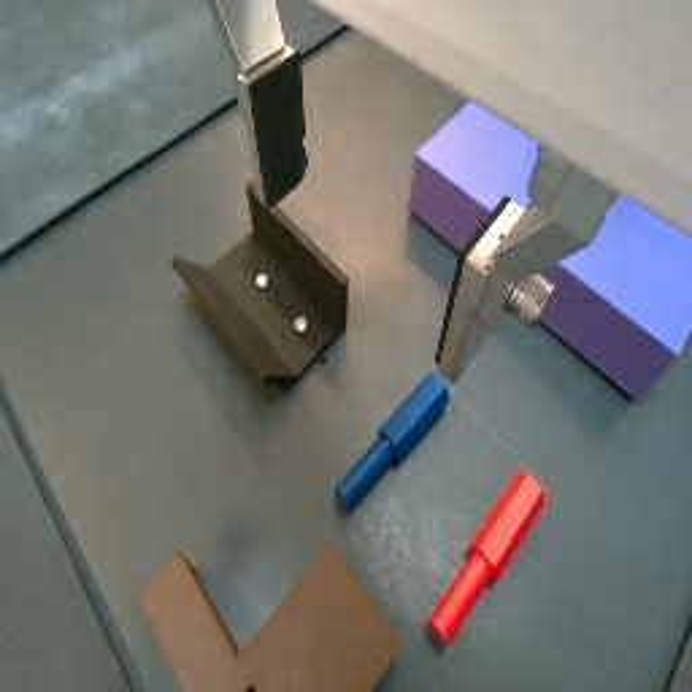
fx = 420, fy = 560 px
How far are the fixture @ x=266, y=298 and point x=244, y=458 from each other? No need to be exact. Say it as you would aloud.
one hundred seven millimetres
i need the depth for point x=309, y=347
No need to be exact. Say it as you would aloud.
three hundred forty-four millimetres
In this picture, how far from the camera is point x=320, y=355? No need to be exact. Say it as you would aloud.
three hundred forty-five millimetres
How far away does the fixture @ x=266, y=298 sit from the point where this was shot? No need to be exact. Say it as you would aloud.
three hundred sixty-four millimetres
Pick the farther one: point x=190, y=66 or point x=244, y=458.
point x=190, y=66
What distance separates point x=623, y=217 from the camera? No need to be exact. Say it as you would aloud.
three hundred forty millimetres
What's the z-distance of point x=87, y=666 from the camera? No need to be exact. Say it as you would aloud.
two hundred thirty-eight millimetres
